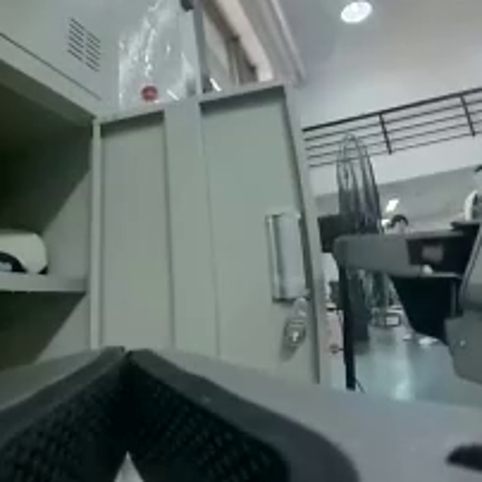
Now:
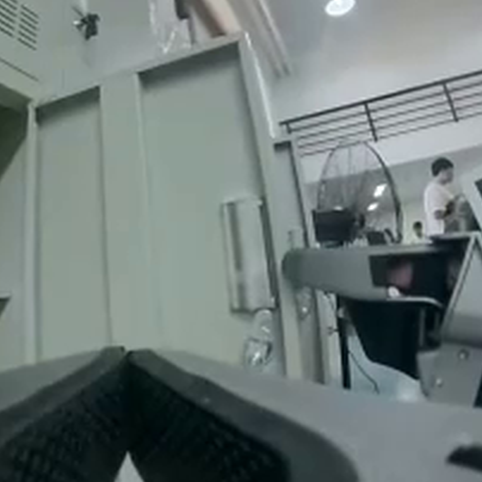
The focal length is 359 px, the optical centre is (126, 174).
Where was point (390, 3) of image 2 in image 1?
[408, 12]
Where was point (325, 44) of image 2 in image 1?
[341, 52]
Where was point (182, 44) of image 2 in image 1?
[186, 37]
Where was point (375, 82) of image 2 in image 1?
[392, 93]
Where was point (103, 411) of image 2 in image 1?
on the gripper
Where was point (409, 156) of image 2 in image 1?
[425, 169]
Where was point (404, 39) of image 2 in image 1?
[421, 49]
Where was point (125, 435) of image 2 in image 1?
on the gripper
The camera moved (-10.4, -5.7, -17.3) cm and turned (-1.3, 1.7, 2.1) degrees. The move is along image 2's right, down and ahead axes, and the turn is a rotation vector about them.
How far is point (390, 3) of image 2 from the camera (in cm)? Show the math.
Same point in image 1: (408, 12)
Lens distortion: too large to triangulate
Depth by eye ~ 502.0 cm
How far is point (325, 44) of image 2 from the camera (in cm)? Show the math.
Same point in image 1: (341, 52)
Lens distortion: too large to triangulate
Depth by eye ~ 598.7 cm
